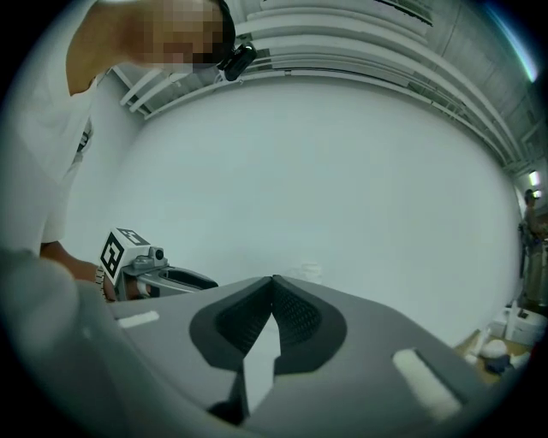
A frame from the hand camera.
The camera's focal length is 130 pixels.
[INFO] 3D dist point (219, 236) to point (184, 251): 0.212m
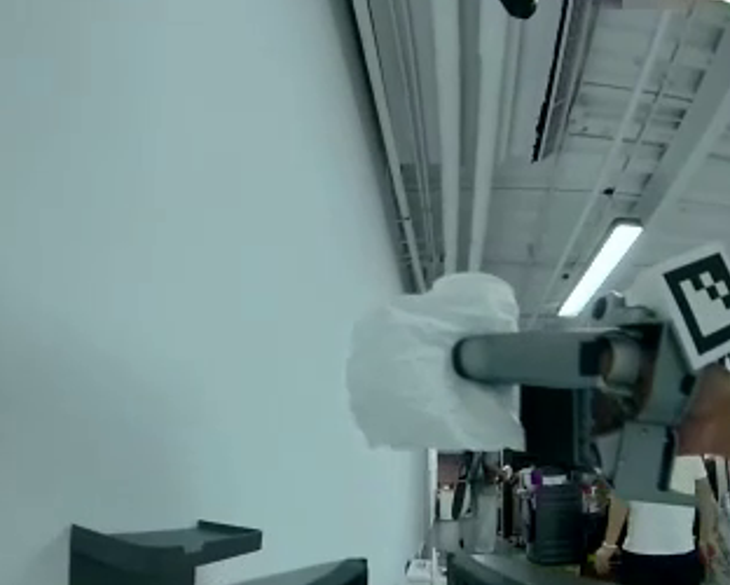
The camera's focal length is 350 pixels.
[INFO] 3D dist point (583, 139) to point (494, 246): 1.069m
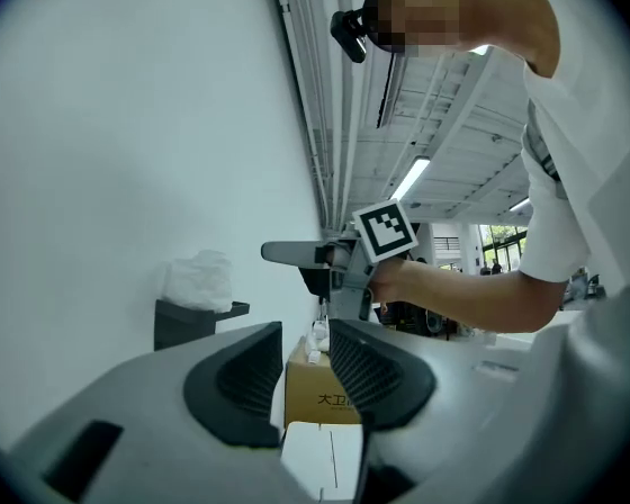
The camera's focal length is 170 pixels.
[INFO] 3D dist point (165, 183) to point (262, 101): 0.607m
